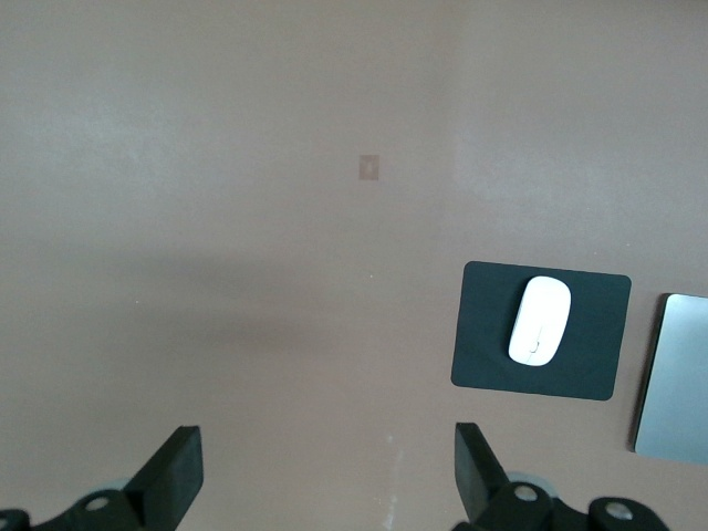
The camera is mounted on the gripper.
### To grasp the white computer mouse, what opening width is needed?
roughly 5.7 centimetres

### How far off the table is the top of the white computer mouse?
It reaches 2.2 centimetres.

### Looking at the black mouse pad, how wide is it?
Close to 20.7 centimetres.

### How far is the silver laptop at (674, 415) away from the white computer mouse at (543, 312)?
roughly 22.1 centimetres

